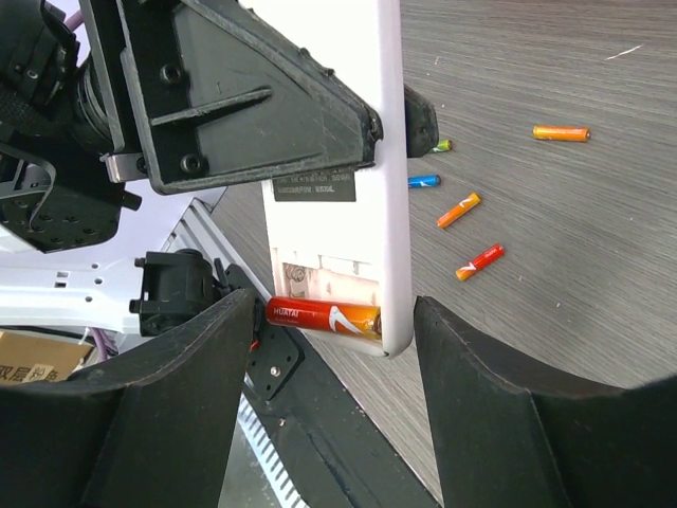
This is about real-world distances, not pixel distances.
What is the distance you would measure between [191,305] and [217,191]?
36.0cm

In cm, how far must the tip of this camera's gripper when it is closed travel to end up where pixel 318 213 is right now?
3.8

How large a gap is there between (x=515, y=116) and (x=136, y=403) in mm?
392

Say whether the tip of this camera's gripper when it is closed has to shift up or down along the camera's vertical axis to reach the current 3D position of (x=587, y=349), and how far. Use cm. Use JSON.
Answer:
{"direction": "down", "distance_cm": 4.7}

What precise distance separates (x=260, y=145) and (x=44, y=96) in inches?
5.31

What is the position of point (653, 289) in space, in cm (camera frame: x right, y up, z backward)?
(20.4, -2.3, -26.8)

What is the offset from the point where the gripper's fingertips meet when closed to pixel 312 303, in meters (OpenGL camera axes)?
(-0.006, 0.002, 0.014)

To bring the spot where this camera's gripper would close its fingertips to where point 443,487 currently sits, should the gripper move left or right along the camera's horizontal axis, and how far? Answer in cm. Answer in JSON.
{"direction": "right", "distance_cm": 3.0}

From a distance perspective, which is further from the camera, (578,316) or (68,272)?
(68,272)

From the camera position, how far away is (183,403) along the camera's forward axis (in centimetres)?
8.4

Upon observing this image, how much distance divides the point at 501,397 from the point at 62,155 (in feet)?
0.747

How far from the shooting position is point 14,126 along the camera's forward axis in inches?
7.40

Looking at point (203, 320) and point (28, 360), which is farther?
point (28, 360)

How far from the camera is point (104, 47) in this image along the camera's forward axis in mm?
133

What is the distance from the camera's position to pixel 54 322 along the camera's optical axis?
348 millimetres

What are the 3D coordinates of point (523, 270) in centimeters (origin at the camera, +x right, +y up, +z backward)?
(14.4, -1.3, -32.5)

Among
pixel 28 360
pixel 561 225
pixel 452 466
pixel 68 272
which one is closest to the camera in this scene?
pixel 452 466

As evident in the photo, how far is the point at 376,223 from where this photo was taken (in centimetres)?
11.4

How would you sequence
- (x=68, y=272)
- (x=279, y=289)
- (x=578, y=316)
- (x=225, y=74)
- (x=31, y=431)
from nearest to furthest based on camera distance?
(x=31, y=431)
(x=225, y=74)
(x=279, y=289)
(x=578, y=316)
(x=68, y=272)

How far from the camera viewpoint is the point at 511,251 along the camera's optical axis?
0.335 meters

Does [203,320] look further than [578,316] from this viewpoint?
No

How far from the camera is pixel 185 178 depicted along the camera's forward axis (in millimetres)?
139

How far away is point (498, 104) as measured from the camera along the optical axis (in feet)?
1.276

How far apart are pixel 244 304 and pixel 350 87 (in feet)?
0.245

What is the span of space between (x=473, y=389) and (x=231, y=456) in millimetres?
445

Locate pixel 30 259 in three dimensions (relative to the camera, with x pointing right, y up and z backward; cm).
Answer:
(-25.1, -0.5, -33.2)

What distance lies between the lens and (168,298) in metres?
0.381
